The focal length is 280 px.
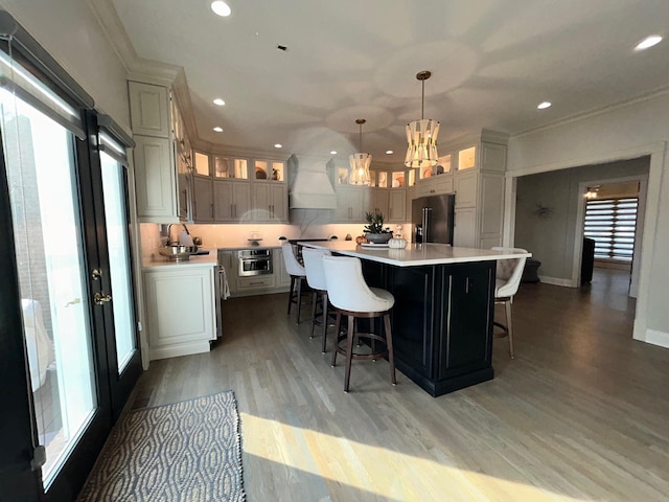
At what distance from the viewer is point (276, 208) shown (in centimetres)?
557

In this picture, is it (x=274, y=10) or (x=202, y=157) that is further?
(x=202, y=157)

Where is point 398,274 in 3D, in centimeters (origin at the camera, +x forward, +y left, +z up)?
(249, -57, -21)

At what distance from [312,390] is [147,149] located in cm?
260

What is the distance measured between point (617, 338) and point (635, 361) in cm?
66

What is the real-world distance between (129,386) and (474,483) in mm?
2338

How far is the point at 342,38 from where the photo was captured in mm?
2176

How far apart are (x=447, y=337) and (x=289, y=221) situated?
4.31 meters

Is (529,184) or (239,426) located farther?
(529,184)

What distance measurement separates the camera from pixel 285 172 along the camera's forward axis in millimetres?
5660

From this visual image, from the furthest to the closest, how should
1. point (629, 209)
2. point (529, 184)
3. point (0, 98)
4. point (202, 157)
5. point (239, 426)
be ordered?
point (629, 209)
point (529, 184)
point (202, 157)
point (239, 426)
point (0, 98)

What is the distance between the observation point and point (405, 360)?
7.99 ft

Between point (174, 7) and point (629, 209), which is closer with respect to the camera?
point (174, 7)

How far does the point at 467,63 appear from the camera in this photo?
251 cm

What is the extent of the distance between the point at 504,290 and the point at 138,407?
10.3 ft

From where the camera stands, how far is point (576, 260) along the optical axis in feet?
18.7

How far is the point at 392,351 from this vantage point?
7.41 ft

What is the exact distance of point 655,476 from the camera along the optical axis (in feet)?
4.66

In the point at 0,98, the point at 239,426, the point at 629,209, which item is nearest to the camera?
the point at 0,98

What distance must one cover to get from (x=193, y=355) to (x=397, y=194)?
17.6 feet

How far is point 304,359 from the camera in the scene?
2729 millimetres

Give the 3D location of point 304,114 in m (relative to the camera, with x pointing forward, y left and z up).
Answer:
(3.68, 0.39, 1.80)

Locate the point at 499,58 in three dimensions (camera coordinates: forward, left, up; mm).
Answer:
(2432, -1431, 1677)
